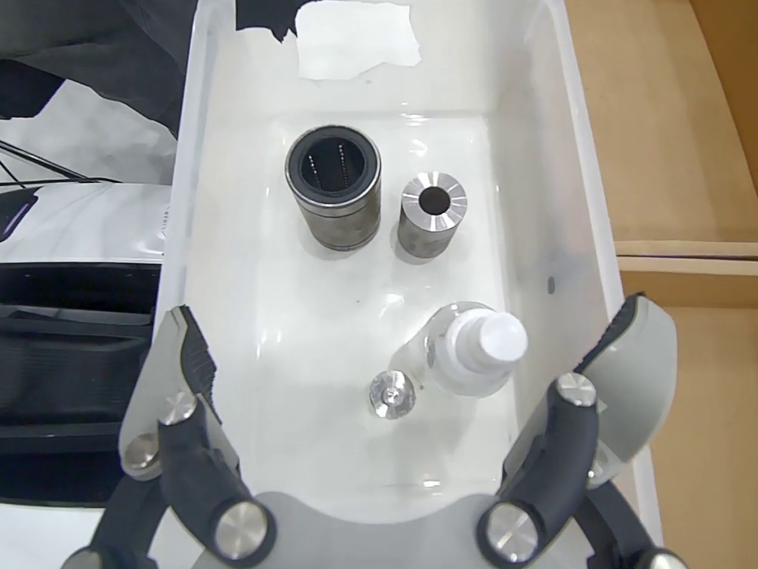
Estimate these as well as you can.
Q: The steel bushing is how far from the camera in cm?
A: 21.4 centimeters
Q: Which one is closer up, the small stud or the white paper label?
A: the small stud
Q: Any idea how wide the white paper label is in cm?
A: 4.4 centimeters
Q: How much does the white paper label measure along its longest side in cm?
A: 7.2 centimeters
